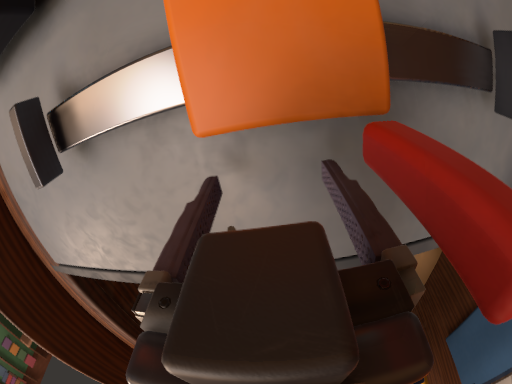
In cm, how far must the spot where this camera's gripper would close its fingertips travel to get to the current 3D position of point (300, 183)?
4.9

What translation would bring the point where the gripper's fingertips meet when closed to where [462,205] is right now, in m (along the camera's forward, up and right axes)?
(-0.142, -0.014, 0.026)

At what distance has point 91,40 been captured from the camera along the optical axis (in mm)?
132

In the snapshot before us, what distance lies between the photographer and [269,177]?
20.3cm

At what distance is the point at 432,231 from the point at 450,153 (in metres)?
0.020

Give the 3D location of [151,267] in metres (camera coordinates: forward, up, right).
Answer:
(0.282, -0.112, -0.155)

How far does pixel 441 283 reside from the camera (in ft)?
1.994

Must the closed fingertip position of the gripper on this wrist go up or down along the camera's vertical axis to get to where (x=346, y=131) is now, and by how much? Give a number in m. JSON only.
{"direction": "up", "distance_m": 0.043}

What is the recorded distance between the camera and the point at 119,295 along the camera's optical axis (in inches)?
21.30

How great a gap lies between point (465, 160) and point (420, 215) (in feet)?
0.058

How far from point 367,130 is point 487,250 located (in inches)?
2.22

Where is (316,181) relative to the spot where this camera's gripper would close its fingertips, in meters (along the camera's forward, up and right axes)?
(0.036, -0.001, 0.047)

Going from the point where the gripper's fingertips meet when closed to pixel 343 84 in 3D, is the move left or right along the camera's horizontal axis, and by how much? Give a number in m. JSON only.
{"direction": "right", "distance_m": 0.027}

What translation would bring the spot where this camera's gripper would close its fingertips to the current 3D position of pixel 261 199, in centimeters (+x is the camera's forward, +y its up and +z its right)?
(4.8, -1.9, -0.6)

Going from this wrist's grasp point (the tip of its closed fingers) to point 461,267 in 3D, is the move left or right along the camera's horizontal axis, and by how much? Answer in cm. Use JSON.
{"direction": "right", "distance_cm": 2.7}

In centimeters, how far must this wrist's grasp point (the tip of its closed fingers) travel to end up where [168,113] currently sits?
10.8

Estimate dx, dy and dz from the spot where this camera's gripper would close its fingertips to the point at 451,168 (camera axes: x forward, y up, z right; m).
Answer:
(-0.136, -0.007, 0.029)

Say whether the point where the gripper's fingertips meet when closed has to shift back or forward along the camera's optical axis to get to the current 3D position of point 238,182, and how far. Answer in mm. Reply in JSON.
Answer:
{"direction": "forward", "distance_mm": 39}

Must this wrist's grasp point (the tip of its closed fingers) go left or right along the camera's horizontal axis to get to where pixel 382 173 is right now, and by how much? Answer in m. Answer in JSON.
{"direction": "right", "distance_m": 0.028}

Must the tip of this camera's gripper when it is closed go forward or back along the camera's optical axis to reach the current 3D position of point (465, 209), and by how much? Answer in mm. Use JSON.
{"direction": "back", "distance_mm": 143}
